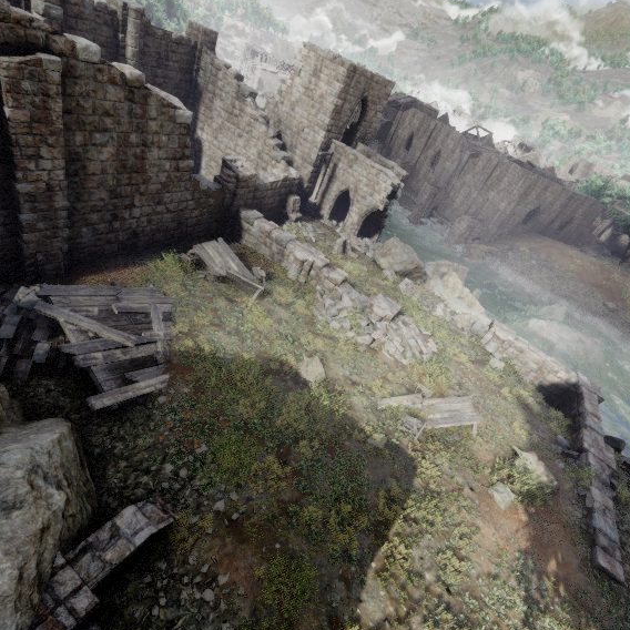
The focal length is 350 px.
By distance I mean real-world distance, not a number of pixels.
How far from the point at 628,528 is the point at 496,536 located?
211 inches

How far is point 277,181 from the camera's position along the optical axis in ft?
68.3

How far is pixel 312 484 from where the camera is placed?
9.32 meters

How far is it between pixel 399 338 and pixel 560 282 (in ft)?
110

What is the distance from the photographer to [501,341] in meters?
18.3

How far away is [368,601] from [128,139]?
15.2 m

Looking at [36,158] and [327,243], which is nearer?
[36,158]

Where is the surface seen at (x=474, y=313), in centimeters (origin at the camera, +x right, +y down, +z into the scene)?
(1014, -11, 2243)

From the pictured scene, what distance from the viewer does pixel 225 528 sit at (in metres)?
7.90

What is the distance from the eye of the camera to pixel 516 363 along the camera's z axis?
1858cm

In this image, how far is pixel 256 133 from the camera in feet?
72.6

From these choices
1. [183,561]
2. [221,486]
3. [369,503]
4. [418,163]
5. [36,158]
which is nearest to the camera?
[183,561]

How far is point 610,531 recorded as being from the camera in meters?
10.8

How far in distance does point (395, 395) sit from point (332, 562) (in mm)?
6269

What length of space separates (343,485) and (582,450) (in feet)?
33.9

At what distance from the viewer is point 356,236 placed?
86.7 feet

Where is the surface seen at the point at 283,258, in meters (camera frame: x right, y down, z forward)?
(-1.61, -2.89, 18.27)

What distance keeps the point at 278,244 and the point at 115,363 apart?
33.4 feet

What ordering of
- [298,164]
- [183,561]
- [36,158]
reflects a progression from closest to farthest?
[183,561]
[36,158]
[298,164]

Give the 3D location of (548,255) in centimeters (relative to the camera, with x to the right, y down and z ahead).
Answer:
(2806, -714, 4222)

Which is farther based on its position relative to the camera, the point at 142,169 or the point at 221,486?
the point at 142,169

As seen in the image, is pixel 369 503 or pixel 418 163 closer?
pixel 369 503

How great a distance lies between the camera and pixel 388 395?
12958mm
